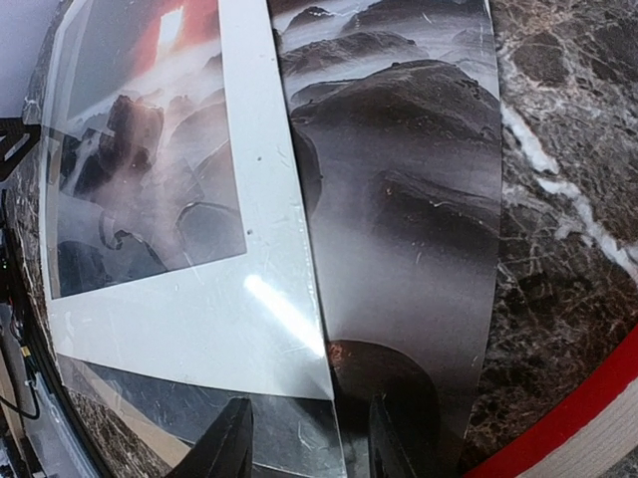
Is the surface at x=248, y=83 set back farther from the camera than the surface at x=524, y=181? (Y/N)

Y.

Depth order question: does the surface at x=255, y=164 come after the surface at x=467, y=18 going away from the camera? (Y/N)

Y.

Of the surface at x=331, y=261 and the surface at x=172, y=179, is the latter farther from the camera? (Y/N)

Y.

Tell me the distance from the viewpoint to the surface at x=463, y=427.

3.3 in.

How much distance lies between the surface at x=255, y=164 and the surface at x=331, y=261, point to point?

1.8 in.

